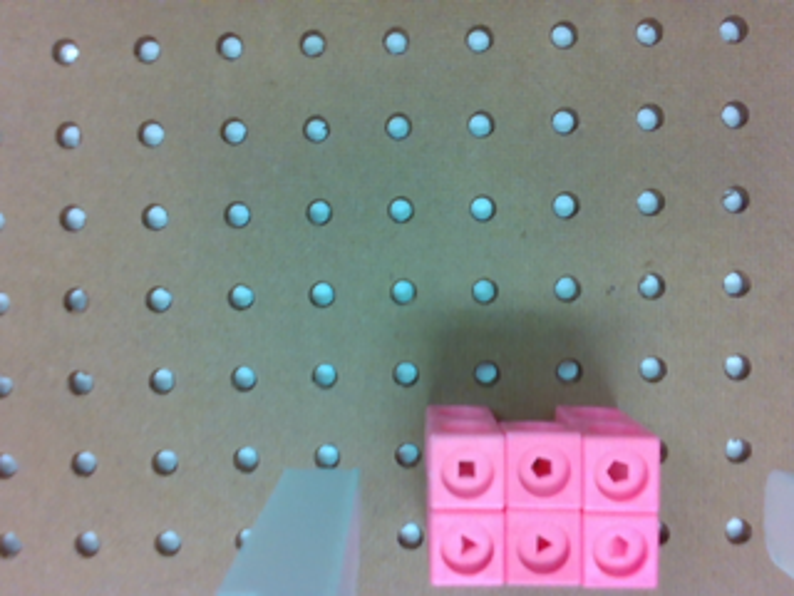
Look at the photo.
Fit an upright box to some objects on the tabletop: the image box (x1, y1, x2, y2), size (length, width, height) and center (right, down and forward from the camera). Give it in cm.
1. pink plastic block: [424, 410, 504, 509], [2.1, 1.9, 4.3], [1.7, 4.2, 21.5] cm

